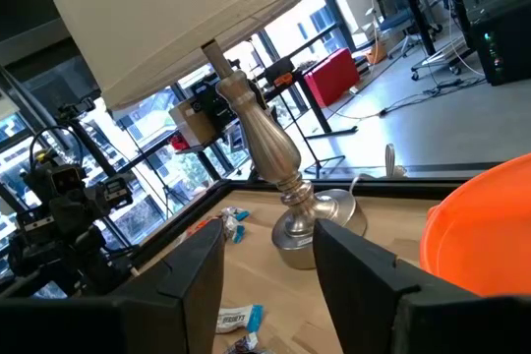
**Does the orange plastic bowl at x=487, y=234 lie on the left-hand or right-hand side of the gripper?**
Aligning the TCP with the orange plastic bowl at x=487, y=234 requires a shift to the right.

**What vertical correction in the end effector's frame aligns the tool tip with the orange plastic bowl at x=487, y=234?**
In the gripper frame, the vertical correction needed to align with the orange plastic bowl at x=487, y=234 is 4.8 cm down.

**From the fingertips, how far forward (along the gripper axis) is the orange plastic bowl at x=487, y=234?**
The forward offset of the orange plastic bowl at x=487, y=234 from the gripper's fingertips along the gripper's pointing direction is 7.9 cm.

